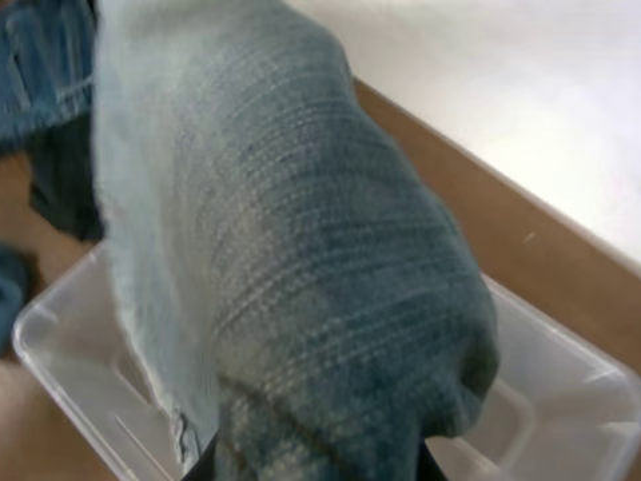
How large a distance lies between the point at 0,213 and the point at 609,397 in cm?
67.1

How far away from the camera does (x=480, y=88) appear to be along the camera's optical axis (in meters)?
0.48

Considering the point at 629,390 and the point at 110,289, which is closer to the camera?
the point at 629,390

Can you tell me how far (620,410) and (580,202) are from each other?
240mm

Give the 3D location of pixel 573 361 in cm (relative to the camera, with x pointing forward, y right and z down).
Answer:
(36.1, 20.3, 9.7)

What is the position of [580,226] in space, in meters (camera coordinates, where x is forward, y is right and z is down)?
(0.510, 0.294, -0.016)

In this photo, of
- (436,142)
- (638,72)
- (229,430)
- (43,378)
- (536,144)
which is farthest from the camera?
(436,142)

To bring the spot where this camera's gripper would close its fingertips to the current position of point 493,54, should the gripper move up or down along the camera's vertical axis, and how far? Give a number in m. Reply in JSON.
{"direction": "up", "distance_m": 0.220}

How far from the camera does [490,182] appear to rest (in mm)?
537

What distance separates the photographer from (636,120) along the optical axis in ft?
1.29

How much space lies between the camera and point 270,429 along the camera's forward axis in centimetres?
6.2

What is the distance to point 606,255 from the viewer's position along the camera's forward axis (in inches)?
19.47

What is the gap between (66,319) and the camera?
13.74 inches

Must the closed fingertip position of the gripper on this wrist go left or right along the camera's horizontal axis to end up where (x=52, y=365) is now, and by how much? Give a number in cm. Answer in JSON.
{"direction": "left", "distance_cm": 19.9}

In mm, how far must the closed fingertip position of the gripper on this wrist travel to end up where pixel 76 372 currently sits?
320

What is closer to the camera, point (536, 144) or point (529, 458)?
point (529, 458)

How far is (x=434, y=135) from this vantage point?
1.865 feet

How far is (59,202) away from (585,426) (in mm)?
586

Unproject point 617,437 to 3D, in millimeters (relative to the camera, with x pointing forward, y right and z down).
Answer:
(313, 206, 137)

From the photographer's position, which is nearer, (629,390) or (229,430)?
(229,430)

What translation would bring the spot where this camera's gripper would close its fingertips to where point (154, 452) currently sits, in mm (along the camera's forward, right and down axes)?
(224, -119, 125)

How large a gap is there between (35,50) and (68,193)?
0.24 meters

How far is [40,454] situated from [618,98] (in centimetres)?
62.7

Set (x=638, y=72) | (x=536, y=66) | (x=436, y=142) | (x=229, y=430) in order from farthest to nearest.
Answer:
(x=436, y=142)
(x=536, y=66)
(x=638, y=72)
(x=229, y=430)

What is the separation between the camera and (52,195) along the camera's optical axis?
51.5 centimetres

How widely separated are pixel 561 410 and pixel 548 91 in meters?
0.30

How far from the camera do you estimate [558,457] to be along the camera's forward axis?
34.8 cm
